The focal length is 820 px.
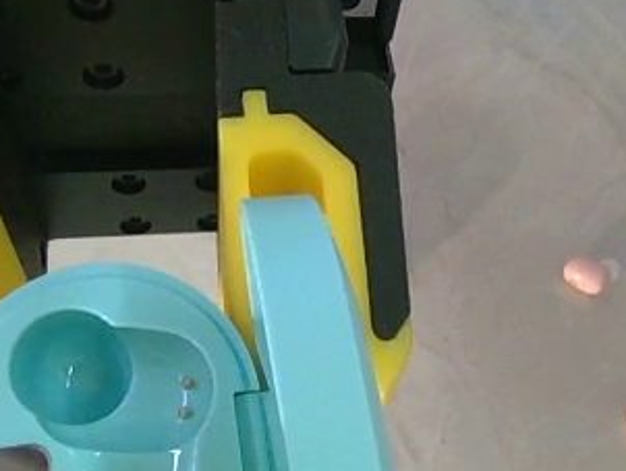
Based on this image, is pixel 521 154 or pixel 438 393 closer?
pixel 438 393

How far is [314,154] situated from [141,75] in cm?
3.9

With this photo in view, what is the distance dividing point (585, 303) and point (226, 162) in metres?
0.317

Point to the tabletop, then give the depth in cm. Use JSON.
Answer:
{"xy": [573, 94], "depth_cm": 46.1}

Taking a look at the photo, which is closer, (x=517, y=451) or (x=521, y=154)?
(x=517, y=451)

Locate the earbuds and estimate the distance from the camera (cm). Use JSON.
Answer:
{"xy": [589, 276], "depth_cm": 38.7}

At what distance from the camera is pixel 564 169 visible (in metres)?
0.433

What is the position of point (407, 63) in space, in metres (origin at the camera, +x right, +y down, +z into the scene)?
(0.056, -0.101, 0.479)

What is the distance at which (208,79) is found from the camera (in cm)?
13.9

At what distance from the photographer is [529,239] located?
0.411m

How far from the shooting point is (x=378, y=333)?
0.361 feet

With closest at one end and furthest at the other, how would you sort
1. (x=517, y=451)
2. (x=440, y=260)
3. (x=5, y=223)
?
(x=5, y=223) → (x=517, y=451) → (x=440, y=260)

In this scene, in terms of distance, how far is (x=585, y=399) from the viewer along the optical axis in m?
0.365

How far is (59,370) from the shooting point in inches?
4.03

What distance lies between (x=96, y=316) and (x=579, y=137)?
390mm

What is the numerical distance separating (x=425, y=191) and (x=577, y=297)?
0.096 metres

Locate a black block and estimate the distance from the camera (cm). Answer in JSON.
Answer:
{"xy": [117, 52], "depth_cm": 13.2}

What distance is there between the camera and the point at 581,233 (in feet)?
1.352

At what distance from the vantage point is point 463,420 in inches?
14.33

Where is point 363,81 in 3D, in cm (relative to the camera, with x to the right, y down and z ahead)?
(0.7, -2.2, 11.8)
